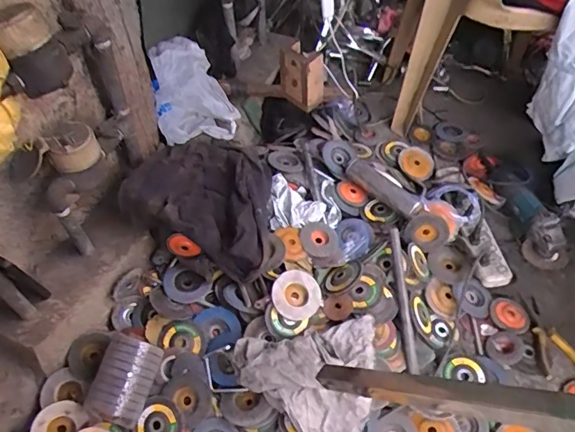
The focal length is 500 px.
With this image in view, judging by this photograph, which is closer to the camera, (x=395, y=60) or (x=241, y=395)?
(x=241, y=395)

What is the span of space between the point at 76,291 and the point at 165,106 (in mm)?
478

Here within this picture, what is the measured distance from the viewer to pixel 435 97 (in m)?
1.503

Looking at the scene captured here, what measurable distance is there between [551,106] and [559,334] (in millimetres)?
507

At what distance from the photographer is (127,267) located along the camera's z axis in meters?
1.005

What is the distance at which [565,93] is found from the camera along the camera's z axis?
111.0 cm

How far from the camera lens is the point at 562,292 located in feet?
3.821

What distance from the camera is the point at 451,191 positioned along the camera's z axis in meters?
1.201

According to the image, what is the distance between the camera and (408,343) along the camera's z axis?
98.9cm

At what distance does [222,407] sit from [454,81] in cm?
118.3

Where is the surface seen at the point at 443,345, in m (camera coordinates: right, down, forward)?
(0.321, 0.265, 1.027)

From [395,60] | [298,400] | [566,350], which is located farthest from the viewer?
[395,60]

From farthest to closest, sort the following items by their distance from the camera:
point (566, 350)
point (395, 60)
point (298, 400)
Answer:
point (395, 60)
point (566, 350)
point (298, 400)

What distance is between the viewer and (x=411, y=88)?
4.412 ft

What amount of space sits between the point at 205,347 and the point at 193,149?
406 millimetres

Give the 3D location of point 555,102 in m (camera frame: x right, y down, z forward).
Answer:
(0.603, -0.257, 1.139)

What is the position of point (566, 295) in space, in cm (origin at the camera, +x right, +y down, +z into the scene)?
(64.2, 18.4, 116.1)

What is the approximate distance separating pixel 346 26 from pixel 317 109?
0.380 m

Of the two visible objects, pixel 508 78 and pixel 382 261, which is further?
pixel 508 78

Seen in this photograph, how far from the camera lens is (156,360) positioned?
90.3 cm

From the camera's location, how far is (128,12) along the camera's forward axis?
887 millimetres

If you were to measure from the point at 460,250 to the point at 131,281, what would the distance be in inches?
28.55

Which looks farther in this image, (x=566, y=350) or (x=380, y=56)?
(x=380, y=56)
